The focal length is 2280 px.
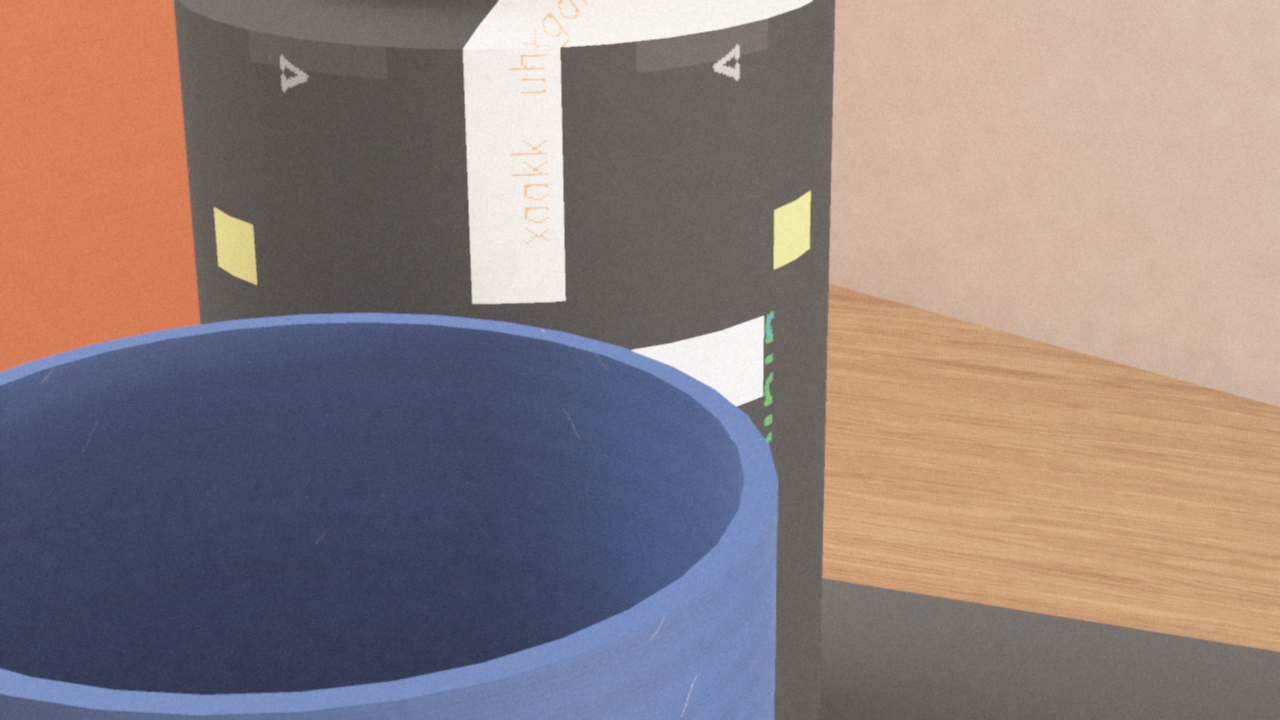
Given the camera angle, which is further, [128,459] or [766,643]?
[128,459]

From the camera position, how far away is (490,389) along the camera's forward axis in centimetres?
24.6

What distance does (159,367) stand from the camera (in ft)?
0.796

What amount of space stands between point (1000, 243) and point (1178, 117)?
18.64 inches

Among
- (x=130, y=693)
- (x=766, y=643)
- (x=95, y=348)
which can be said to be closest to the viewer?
(x=130, y=693)

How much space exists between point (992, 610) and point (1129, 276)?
3.866 metres

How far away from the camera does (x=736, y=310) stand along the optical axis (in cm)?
29.2

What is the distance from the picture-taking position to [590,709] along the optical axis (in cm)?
17.9

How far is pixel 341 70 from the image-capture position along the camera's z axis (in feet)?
0.895

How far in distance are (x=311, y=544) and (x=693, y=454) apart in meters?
0.052

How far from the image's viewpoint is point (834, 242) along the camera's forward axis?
464.0cm

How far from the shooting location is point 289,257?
0.286 metres

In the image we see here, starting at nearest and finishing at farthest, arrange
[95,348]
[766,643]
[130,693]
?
[130,693], [766,643], [95,348]

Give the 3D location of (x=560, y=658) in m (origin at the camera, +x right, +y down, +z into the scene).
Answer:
(-0.006, 0.023, 0.176)

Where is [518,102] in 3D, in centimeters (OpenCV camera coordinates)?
(-1.4, -3.1, 27.1)

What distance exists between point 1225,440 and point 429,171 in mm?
3772

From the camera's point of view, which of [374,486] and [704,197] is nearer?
[374,486]

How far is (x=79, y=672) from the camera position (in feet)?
0.810

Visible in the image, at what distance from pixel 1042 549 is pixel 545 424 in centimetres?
333.6

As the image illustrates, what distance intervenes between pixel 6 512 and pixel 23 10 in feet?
12.492

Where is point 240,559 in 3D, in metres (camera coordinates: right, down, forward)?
(-0.045, 0.022, 0.254)

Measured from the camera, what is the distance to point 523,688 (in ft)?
0.571

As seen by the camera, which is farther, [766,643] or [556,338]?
[556,338]
